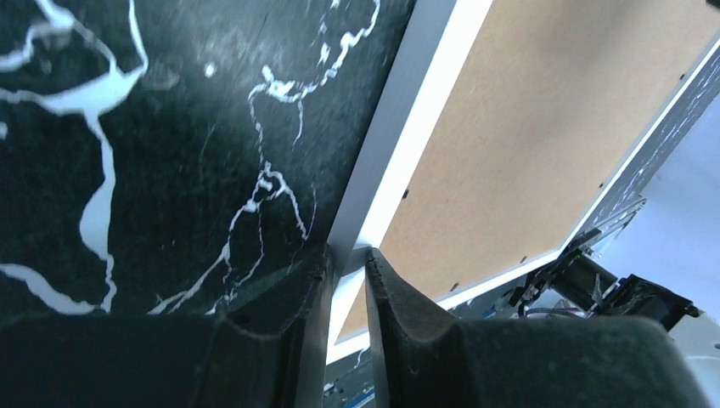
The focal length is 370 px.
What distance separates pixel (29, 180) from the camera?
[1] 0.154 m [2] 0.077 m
2

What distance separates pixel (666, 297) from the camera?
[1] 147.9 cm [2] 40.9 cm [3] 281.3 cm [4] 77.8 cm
2

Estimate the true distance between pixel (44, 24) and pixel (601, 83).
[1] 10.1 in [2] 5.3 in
1

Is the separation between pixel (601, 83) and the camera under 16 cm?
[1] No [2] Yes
1

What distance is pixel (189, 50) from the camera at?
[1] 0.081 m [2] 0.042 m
1

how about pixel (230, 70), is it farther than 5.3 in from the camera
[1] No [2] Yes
1

